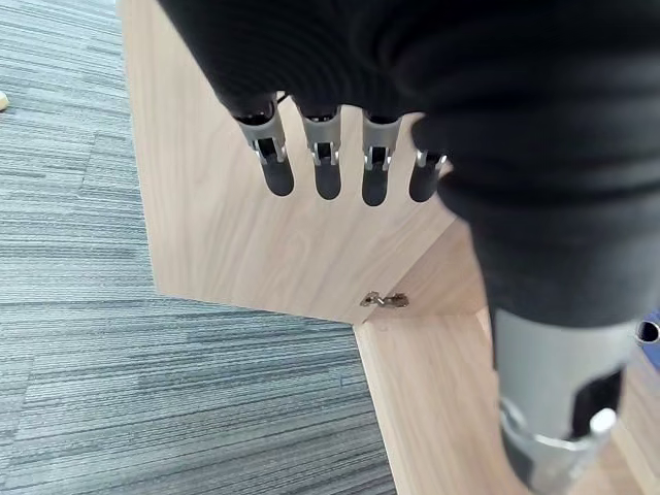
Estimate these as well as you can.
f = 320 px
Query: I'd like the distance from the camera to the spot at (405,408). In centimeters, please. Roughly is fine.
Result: Estimated at 54 cm.
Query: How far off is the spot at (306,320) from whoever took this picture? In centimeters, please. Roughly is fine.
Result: Somewhere near 64 cm.
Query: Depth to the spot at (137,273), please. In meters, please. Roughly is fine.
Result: Its depth is about 0.58 m.
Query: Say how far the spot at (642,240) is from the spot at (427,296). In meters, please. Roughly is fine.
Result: My estimate is 0.55 m.
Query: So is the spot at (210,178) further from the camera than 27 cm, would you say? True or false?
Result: true
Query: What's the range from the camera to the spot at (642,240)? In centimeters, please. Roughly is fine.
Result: It's 5 cm away.
